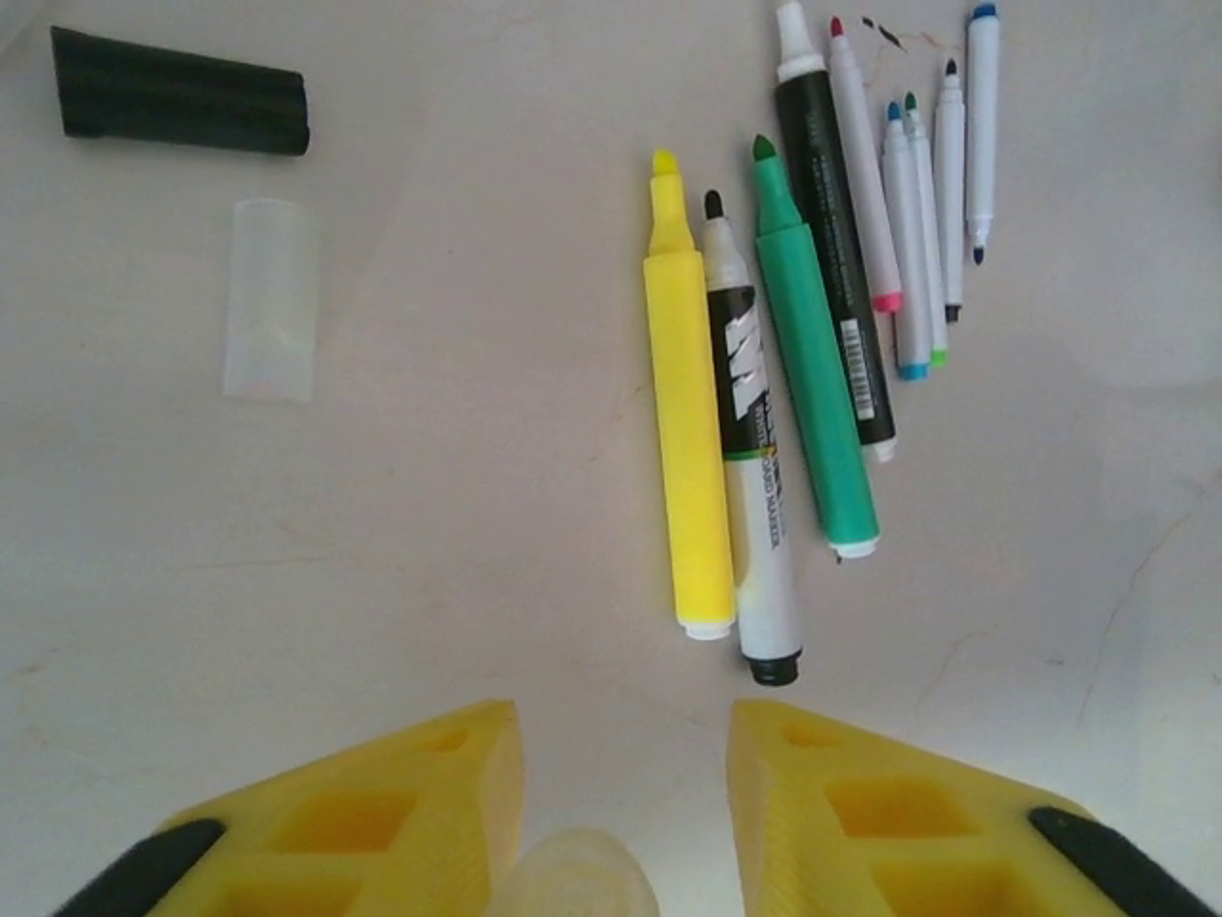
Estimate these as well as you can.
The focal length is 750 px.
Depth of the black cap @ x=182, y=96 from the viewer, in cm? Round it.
approximately 13 cm
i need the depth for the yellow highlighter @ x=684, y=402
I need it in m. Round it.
approximately 0.19 m
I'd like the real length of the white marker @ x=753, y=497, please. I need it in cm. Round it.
approximately 12 cm
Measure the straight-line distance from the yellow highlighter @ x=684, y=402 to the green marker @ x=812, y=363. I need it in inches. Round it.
approximately 2 in
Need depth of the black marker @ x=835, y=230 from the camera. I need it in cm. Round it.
approximately 21 cm
